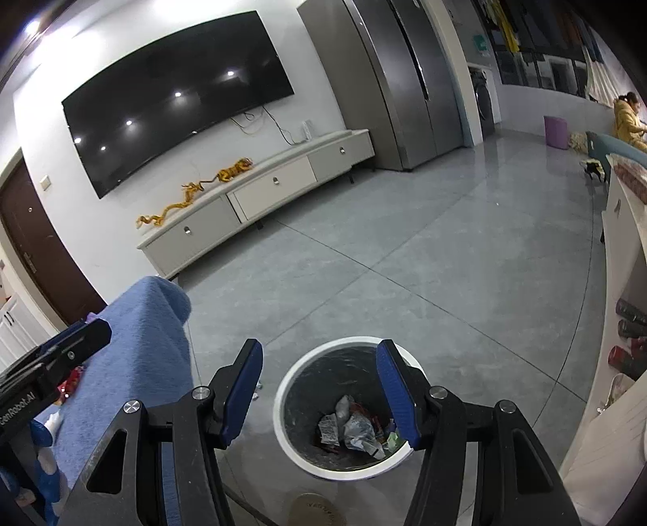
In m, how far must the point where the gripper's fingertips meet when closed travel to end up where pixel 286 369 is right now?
0.676

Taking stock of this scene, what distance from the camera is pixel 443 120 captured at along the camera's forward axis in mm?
1605

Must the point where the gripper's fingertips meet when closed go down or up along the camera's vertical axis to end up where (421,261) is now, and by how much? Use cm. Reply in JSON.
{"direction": "up", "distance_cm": 11.6}

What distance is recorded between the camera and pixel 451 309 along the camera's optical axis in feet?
2.333

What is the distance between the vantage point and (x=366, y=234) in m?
1.194

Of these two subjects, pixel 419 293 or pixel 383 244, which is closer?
pixel 419 293

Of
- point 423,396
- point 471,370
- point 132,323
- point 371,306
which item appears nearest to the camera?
point 423,396

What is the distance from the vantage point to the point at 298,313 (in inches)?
36.64

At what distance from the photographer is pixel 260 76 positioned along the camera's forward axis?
4.203 feet

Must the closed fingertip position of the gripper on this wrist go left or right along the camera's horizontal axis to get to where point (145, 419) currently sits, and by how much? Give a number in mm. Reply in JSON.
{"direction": "left", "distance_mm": 61}

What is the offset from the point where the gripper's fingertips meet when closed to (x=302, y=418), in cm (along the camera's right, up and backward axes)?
(-3.3, -21.7, -28.1)

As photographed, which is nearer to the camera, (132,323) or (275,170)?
(132,323)

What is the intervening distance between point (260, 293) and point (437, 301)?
2.441 feet

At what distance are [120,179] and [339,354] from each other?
5.487 ft

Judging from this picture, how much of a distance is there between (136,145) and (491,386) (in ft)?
6.735

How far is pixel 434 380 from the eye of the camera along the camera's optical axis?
1.850 feet

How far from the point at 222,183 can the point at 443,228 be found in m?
1.360

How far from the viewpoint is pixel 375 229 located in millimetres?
1209

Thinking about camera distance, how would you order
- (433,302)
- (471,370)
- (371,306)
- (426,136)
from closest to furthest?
1. (471,370)
2. (433,302)
3. (371,306)
4. (426,136)

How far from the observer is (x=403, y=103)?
53.53 inches

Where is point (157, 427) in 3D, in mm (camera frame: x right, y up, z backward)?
(-55, -50, -61)

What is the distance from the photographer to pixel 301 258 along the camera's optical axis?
121.5cm

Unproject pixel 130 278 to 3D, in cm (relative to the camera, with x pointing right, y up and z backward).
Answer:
(-139.7, 2.4, -144.7)

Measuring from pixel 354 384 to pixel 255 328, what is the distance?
21.78 inches

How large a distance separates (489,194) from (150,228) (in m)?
2.148

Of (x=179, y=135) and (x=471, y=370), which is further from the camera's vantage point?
(x=179, y=135)

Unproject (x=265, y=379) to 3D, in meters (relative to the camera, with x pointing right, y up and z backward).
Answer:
(-0.172, -0.314, -0.742)
